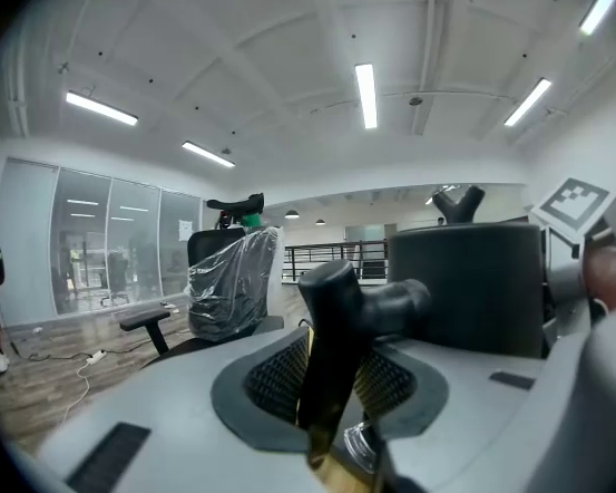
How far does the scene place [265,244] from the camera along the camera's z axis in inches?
31.43

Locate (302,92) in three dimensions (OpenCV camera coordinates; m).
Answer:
(-0.170, -2.815, 2.417)

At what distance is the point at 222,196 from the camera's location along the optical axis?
4.800 m

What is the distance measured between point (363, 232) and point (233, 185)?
15.494ft

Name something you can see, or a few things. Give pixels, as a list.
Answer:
- black stub (331, 336)

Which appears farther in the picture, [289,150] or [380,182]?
[289,150]

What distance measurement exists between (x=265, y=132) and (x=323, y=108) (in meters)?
1.526

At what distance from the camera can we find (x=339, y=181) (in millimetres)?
3643

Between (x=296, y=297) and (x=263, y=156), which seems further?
(x=263, y=156)

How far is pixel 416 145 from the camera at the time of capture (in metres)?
2.874

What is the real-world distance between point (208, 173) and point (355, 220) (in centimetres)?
497.5

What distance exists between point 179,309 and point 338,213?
5298 millimetres

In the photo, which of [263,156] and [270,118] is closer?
[270,118]

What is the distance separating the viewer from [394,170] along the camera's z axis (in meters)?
3.121

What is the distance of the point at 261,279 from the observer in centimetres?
76.1

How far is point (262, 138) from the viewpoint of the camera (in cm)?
374.3

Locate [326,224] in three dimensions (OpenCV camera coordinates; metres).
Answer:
(0.690, -0.801, 6.096)

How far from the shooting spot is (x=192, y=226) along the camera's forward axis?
12.829 ft
